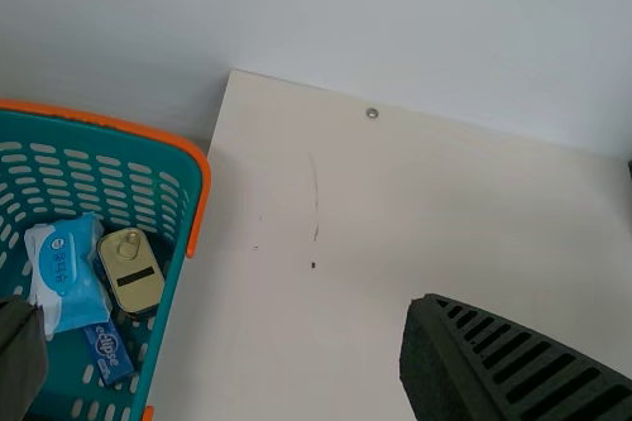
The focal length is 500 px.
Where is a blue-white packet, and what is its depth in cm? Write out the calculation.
Position in the image: (68, 291)
Edges: (61, 220), (72, 328)
Size in pixels = sqrt((72 - 61)^2 + (328 - 220)^2) = 109 px
True size: about 12.7 cm
Depth = focal length * true size / size in pixels = 500 * 12.7 / 109 = 58.3 cm
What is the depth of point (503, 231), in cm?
52.9
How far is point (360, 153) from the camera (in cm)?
54.7
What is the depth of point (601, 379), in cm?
7.9
